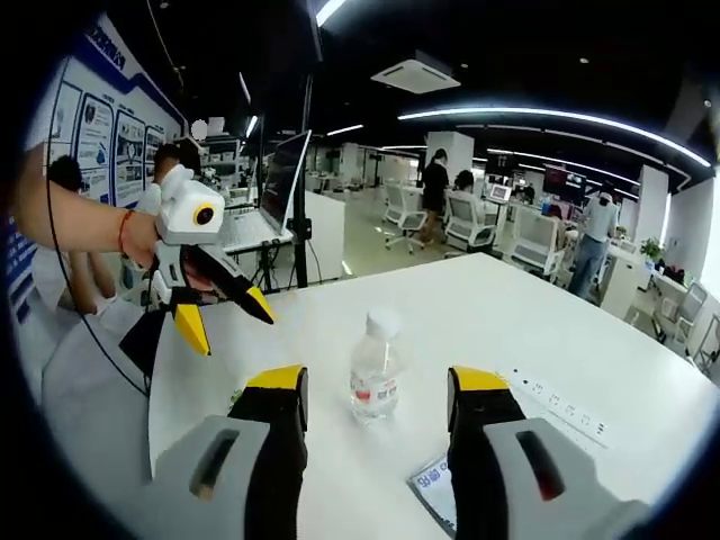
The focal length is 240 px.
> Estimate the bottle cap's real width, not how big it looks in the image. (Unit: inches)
About 1.2 inches.
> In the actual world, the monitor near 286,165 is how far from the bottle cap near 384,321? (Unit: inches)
About 20.1 inches.
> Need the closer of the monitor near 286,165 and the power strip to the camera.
The power strip.
